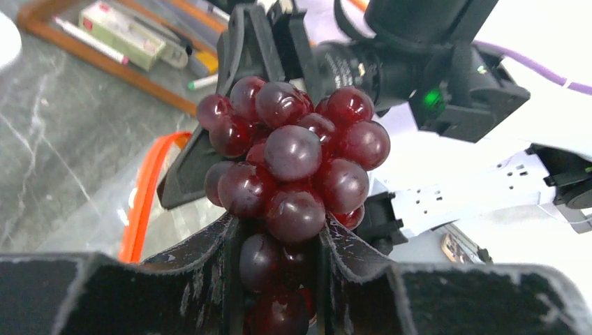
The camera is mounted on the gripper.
**the spot at (271, 277) vs the spot at (424, 259), which is further away**
the spot at (424, 259)

**Which has the lower depth value, the spot at (332, 151) or the spot at (207, 63)?**
the spot at (332, 151)

**Is it the case that the spot at (461, 17) is closer to the camera than the spot at (372, 162)? Write 1 for yes and 0 for no.**
0

**Tell me the distance from the viewpoint to the spot at (336, 303).**
7.4 centimeters

